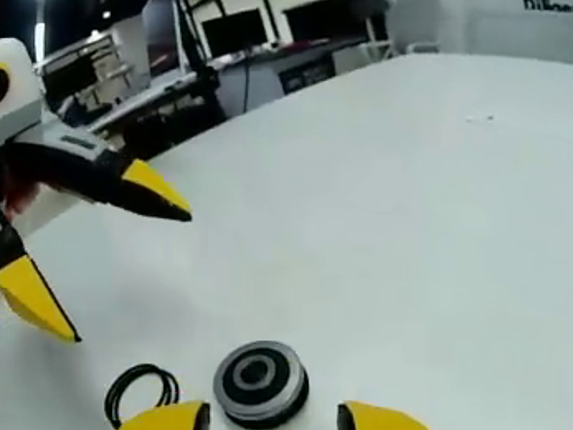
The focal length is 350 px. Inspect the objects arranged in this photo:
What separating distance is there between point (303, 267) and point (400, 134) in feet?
0.786

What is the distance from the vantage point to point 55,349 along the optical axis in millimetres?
212

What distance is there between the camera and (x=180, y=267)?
0.883 feet

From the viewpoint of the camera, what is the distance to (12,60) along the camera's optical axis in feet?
0.455

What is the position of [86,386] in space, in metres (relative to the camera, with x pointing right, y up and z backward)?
(-0.128, -0.109, -0.178)

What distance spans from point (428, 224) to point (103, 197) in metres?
0.219

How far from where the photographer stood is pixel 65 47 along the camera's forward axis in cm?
371.4

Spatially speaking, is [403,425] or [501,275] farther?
[501,275]

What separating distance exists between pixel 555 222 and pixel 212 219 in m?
0.295

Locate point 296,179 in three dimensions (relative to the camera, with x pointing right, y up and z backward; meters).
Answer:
(0.010, 0.036, -0.350)

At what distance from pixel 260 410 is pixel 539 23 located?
1.176 m

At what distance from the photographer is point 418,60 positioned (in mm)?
828

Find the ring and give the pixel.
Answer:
[141,387]

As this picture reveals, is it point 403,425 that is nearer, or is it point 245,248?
point 403,425

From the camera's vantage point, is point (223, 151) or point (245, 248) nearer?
point (245, 248)

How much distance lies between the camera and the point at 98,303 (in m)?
0.252

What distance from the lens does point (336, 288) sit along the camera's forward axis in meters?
0.207

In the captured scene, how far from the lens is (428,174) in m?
0.297
